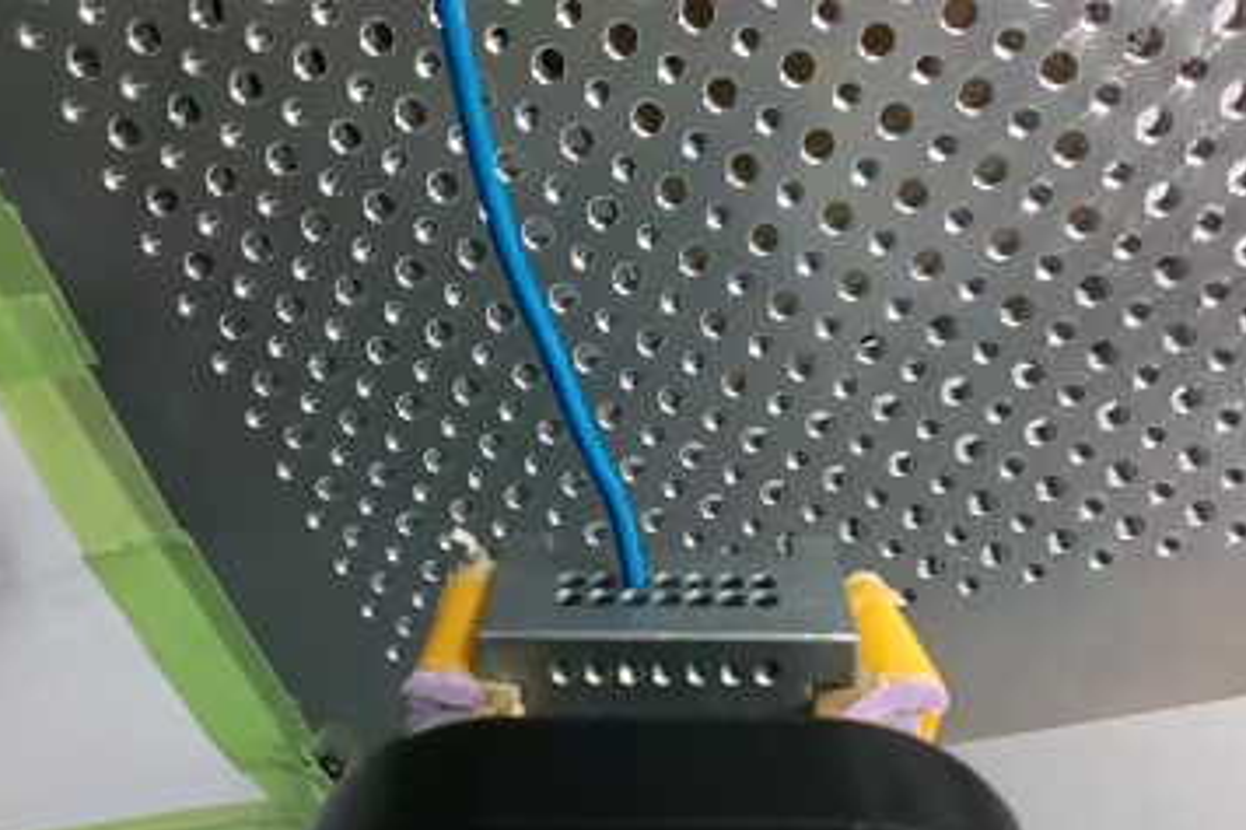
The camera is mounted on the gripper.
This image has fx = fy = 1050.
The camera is 28cm above the table.
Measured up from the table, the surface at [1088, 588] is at 0cm.
